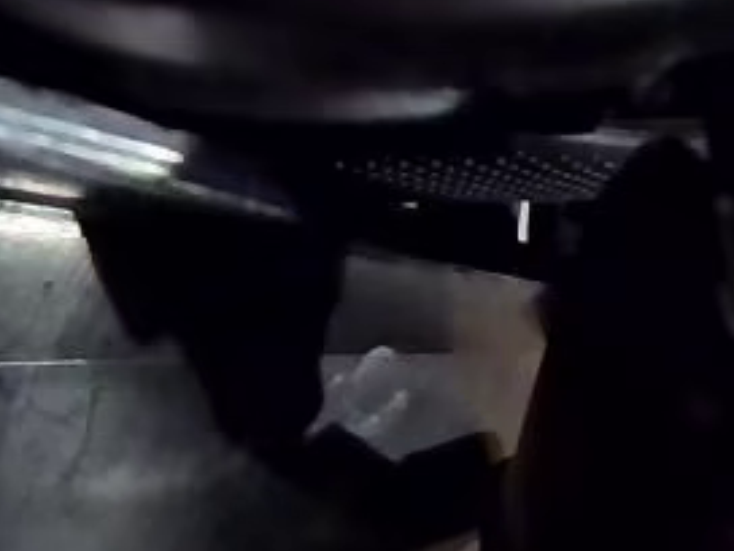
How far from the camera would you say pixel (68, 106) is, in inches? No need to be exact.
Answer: 3 inches
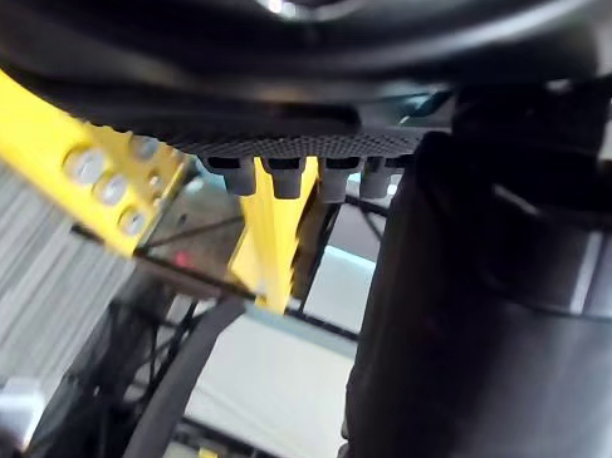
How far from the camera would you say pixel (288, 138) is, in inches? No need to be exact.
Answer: 3 inches
